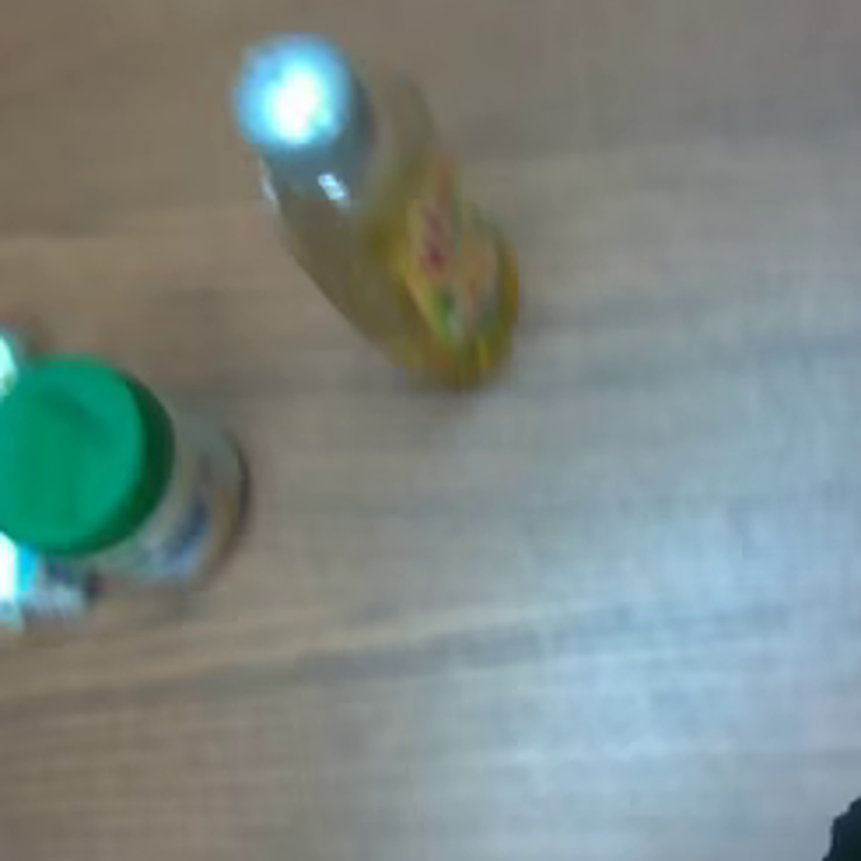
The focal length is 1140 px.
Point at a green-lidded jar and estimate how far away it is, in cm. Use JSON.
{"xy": [110, 477], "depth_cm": 36.1}
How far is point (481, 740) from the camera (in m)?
0.380
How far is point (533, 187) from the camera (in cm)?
42.2
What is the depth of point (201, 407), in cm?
45.3
